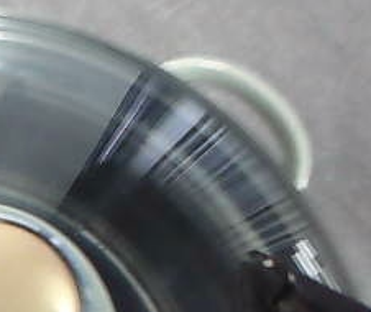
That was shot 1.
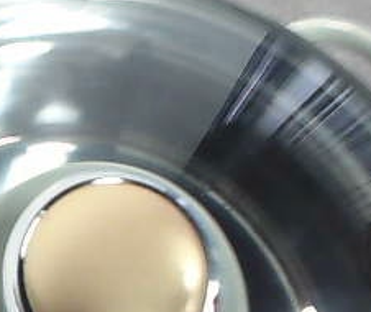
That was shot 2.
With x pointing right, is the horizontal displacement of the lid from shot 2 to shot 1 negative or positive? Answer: negative
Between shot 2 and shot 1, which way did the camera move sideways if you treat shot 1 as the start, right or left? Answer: left
